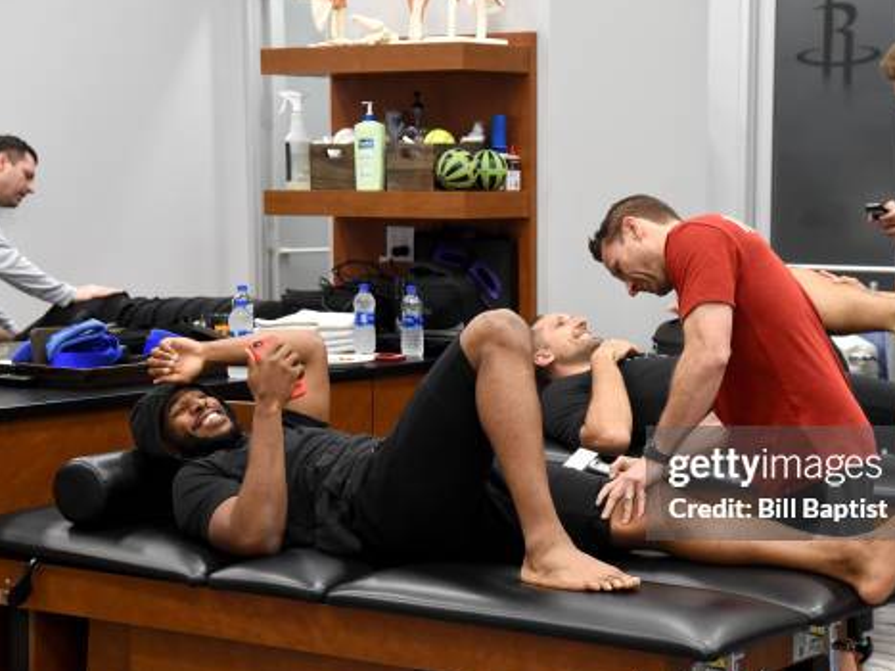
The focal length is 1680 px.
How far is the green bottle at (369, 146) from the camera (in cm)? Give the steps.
Edge pixels: (369, 101), (369, 192)
Physical span ≈ 30.7 cm
Apparent span = 192 - 101 = 91 px
Depth = focal length * physical span / apparent span = 1680 * 30.7 / 91 = 566.8 cm
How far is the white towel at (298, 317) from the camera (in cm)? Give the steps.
Edge pixels: (257, 319), (353, 321)
Physical span ≈ 28.7 cm
Apparent span = sqrt((353 - 257)^2 + (321 - 319)^2) = 96 px
Depth = focal length * physical span / apparent span = 1680 * 28.7 / 96 = 502.2 cm
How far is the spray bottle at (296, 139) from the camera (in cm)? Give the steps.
Edge pixels: (291, 89), (299, 189)
Physical span ≈ 36.0 cm
Apparent span = sqrt((299 - 291)^2 + (189 - 89)^2) = 100 px
Depth = focal length * physical span / apparent span = 1680 * 36.0 / 100 = 604.8 cm
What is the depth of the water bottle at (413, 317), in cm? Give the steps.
Edge pixels: (412, 283), (411, 360)
Physical span ≈ 23.3 cm
Apparent span = sqrt((412 - 411)^2 + (360 - 283)^2) = 77 px
Depth = focal length * physical span / apparent span = 1680 * 23.3 / 77 = 508.4 cm
